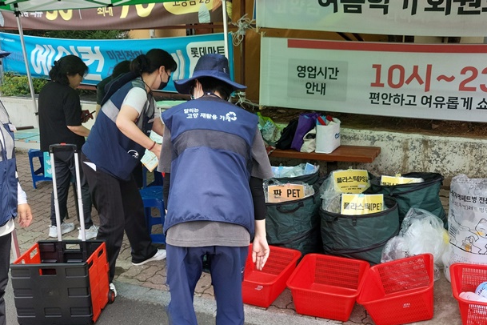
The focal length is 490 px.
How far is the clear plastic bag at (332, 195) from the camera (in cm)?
442.0
